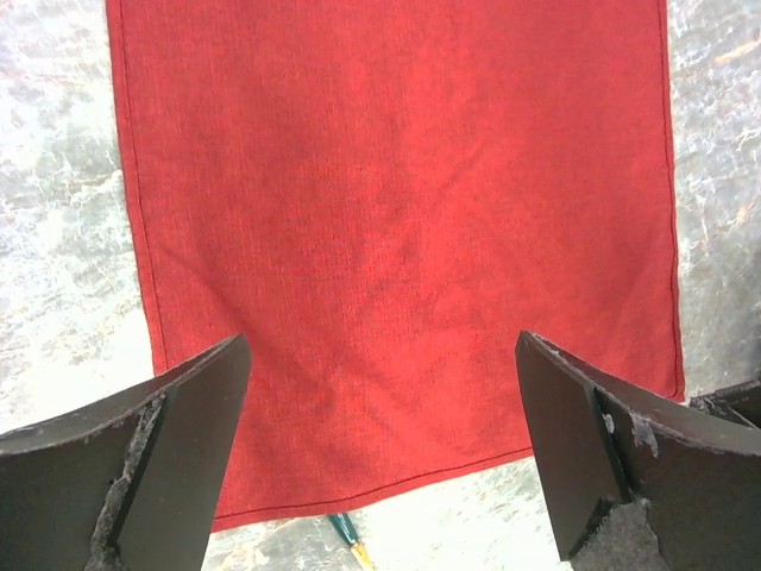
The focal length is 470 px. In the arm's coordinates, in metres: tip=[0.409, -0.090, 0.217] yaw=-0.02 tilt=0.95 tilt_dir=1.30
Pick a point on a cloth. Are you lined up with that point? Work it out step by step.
Cloth: pixel (378, 187)
Where the gripper would land if lowered straight down: (292, 319)
Error right in the image ≈ 0.065 m
Error up in the image ≈ 0.102 m
Image right, in the arm's axes = (cos(yaw), sin(yaw)) = (cos(-0.02), sin(-0.02)) = (1.000, -0.020)
Image up, in the arm's axes = (-sin(yaw), cos(yaw)) = (0.020, 1.000)
Move = error right × image right + error up × image up = 0.065 × (1.000, -0.020) + 0.102 × (0.020, 1.000) = (0.067, 0.101) m
New position = tip + move = (0.409, -0.090) + (0.067, 0.101) = (0.476, 0.011) m
Distance to move = √(0.067² + 0.101²) = 0.121 m
Lined up (within 0.02 m)? 0.121 ≥ 0.02, so no
